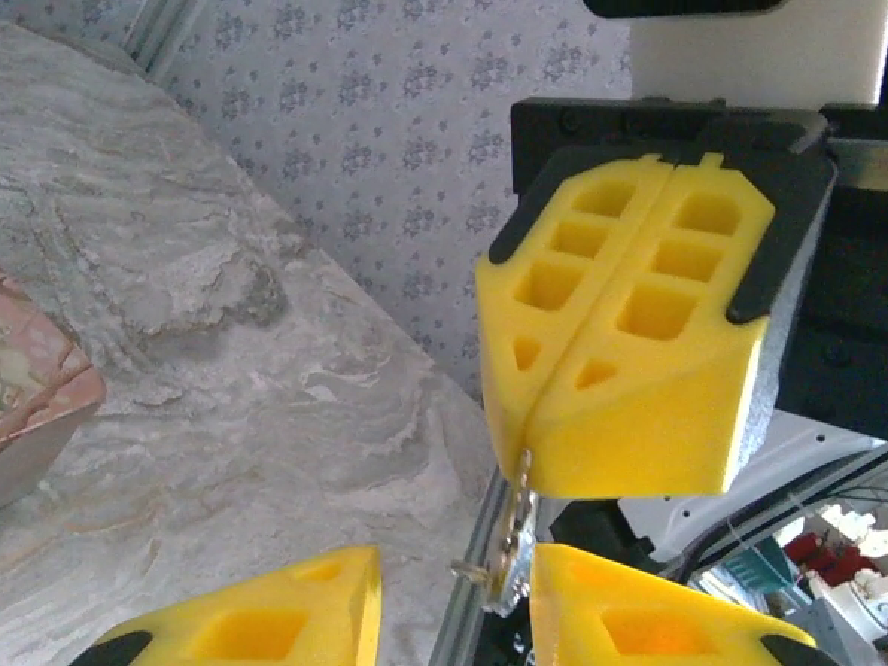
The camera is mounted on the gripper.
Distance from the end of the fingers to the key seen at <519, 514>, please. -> 1.4 centimeters
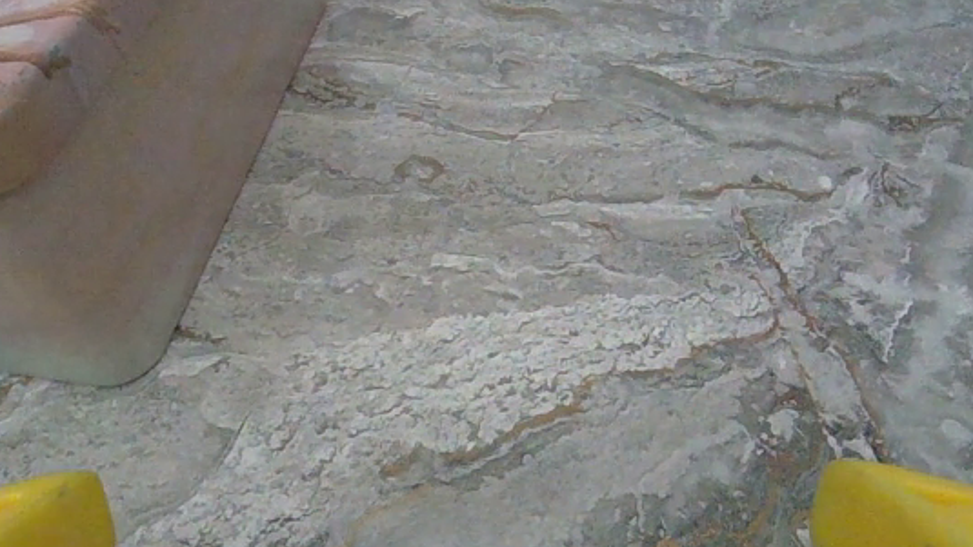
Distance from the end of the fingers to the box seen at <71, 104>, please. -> 9.6 centimeters
